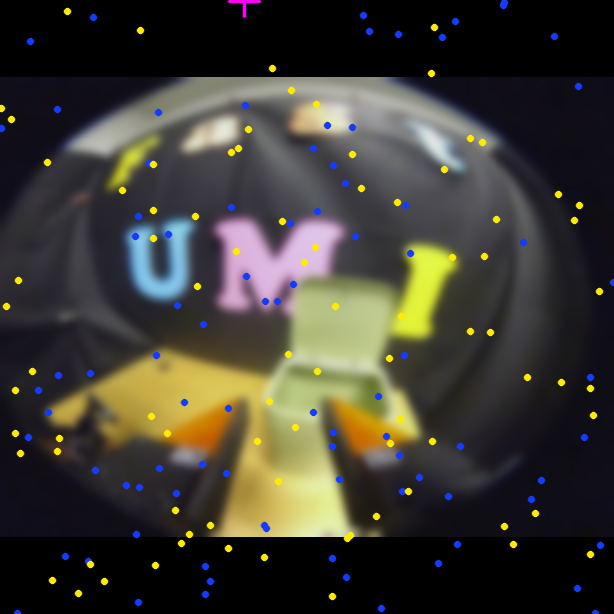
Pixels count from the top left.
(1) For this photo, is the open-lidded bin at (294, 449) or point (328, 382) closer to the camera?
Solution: The open-lidded bin at (294, 449).
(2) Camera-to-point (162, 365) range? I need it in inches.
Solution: 26.4 inches.
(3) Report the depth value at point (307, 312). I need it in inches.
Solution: 14.9 inches.
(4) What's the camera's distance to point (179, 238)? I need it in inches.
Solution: 19.6 inches.
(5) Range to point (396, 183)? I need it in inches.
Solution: 16.0 inches.
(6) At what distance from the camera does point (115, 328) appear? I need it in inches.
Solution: 25.4 inches.
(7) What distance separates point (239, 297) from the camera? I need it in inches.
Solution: 22.3 inches.
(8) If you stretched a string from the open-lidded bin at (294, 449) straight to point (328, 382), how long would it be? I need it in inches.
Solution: 7.7 inches.
